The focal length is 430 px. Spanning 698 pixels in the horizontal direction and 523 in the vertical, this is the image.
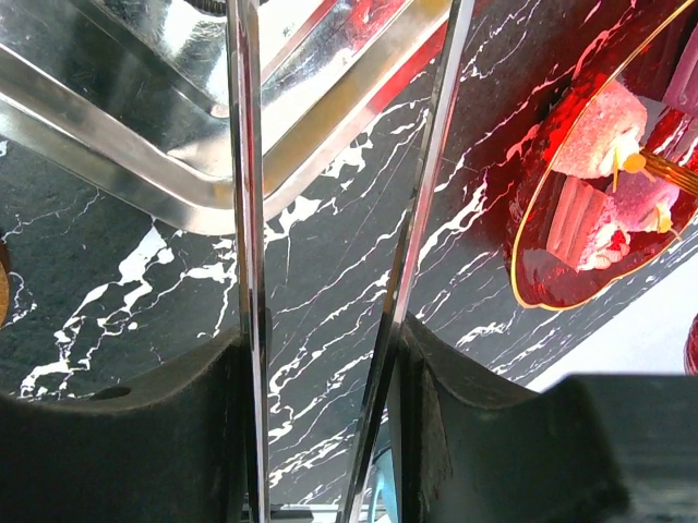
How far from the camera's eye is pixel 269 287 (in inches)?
8.95

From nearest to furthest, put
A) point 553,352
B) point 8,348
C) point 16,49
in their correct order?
point 16,49
point 8,348
point 553,352

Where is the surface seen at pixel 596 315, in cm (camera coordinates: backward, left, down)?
(-51.5, -29.8, 6.0)

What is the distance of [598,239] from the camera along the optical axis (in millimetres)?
285

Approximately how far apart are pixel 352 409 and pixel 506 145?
0.813 ft

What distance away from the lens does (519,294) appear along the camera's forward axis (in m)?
0.277

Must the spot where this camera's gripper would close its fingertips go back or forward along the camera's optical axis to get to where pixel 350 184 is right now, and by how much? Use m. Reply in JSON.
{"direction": "forward", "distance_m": 0.058}

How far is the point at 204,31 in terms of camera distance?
13.6cm

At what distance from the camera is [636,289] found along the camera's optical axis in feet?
1.712

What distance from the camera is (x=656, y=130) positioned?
0.983 ft

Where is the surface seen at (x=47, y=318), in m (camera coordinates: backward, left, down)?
(-0.179, 0.127, 0.022)

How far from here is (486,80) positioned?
204 millimetres

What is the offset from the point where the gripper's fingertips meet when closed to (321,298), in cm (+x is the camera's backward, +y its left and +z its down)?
(-10.4, 0.9, 0.2)

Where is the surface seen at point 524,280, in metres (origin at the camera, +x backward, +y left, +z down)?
(-0.293, -0.119, 0.010)

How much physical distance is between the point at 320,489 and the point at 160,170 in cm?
42.2

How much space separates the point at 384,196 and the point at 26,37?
0.153 metres

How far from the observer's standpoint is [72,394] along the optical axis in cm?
21.3

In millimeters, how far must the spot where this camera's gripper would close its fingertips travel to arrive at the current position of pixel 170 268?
84

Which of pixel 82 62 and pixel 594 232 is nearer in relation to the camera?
pixel 82 62

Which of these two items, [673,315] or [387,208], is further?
[673,315]

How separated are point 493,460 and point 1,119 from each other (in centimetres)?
15.0

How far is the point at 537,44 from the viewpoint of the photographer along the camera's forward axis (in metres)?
0.203

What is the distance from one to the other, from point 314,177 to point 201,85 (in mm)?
56

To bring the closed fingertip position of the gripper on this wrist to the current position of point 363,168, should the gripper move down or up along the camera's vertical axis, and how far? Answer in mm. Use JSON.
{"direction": "up", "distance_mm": 63}

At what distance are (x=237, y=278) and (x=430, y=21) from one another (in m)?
0.142

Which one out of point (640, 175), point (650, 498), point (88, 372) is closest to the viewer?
point (650, 498)
